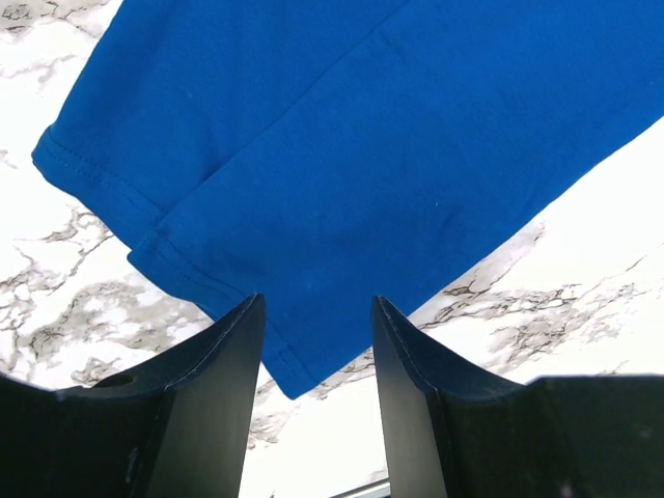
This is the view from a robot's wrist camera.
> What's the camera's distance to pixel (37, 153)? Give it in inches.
8.1 in.
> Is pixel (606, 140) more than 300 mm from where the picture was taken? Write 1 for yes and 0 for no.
0
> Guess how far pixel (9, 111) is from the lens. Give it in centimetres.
It's roughly 21.0 cm from the lens.
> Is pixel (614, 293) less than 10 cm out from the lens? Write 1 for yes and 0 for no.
0
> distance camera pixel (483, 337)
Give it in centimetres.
Estimated at 23.0 cm.
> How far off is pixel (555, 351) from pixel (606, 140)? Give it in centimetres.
Around 11.6 cm.
